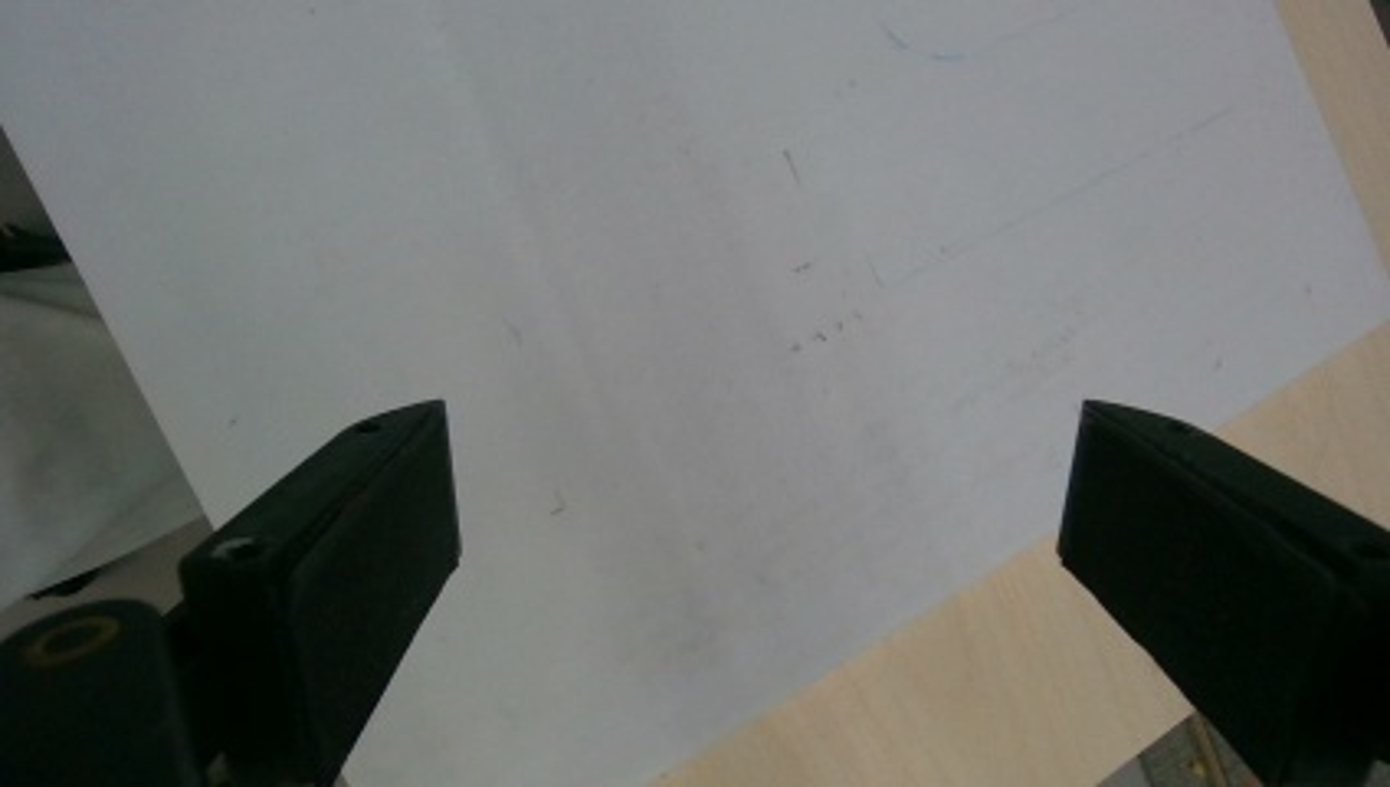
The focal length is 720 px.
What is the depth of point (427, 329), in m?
0.247
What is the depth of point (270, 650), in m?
0.060
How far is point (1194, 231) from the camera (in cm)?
32.0
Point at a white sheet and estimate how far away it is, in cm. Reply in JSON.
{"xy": [765, 244], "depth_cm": 27.5}
